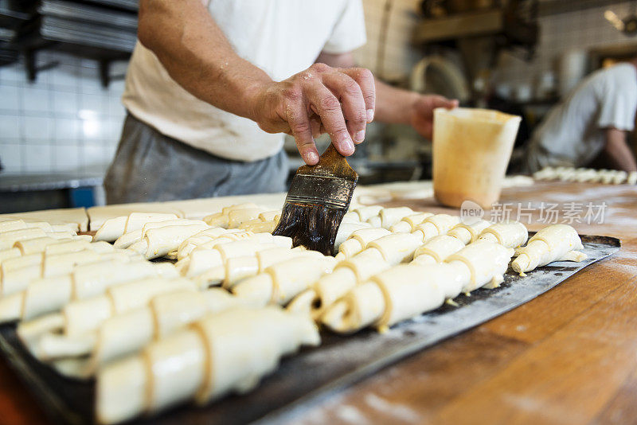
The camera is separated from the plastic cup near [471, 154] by 82.1cm.
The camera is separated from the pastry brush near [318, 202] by 56.8cm.
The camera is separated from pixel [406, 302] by 43.0cm.
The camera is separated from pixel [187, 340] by 36.8cm.
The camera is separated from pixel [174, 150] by 87.0cm.
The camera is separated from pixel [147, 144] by 86.9cm.
